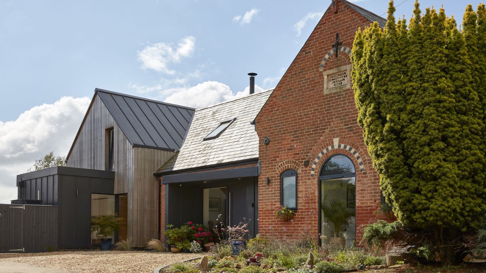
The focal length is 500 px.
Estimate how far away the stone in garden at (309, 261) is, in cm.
940.6
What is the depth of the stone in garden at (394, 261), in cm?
903.1
